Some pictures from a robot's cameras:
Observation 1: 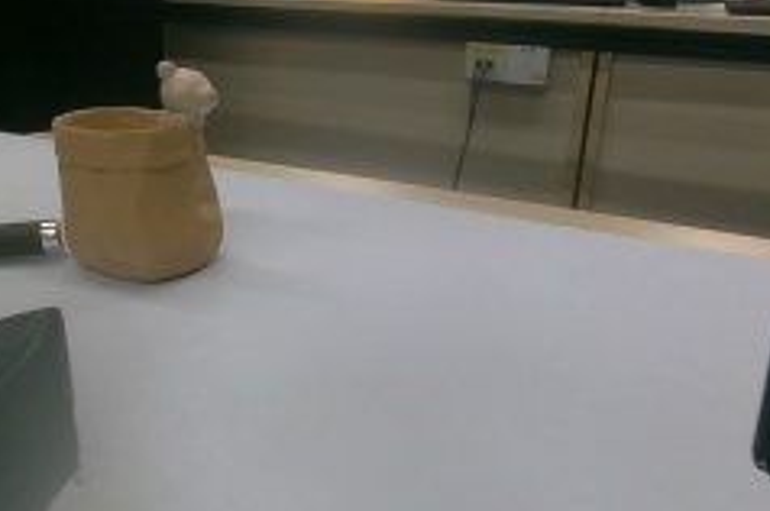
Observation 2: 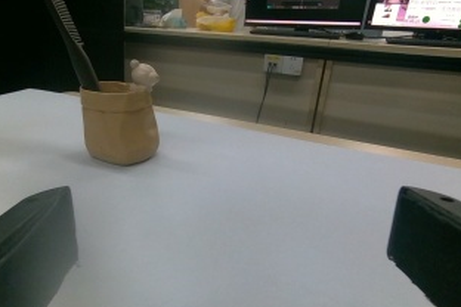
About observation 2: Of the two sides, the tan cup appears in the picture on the left.
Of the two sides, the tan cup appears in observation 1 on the left.
